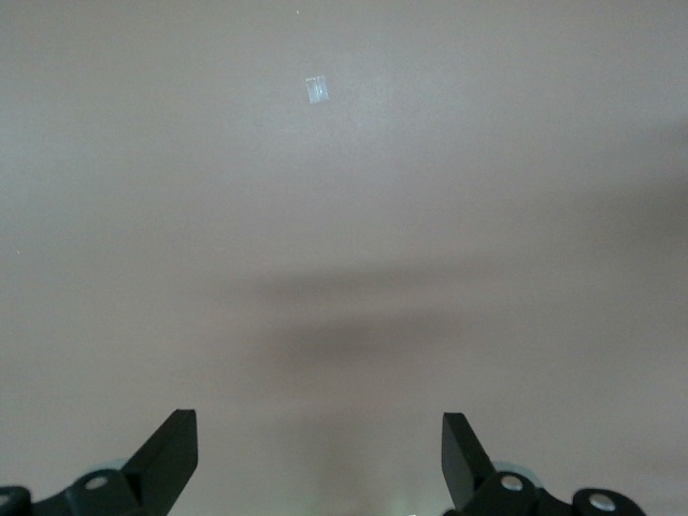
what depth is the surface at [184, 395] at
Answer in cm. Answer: 63.0 cm
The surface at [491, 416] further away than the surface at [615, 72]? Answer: yes
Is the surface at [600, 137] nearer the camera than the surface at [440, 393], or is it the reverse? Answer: the surface at [600, 137]
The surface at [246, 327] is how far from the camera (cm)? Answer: 60.3 cm
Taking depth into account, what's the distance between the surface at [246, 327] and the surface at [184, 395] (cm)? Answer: 15.1 cm
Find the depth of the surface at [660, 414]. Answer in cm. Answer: 60.5 cm
